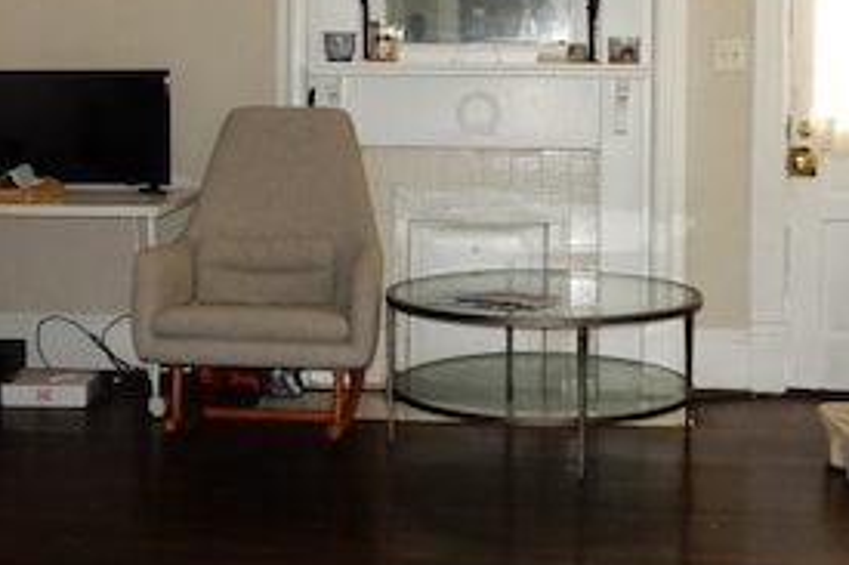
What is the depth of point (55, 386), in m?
4.969
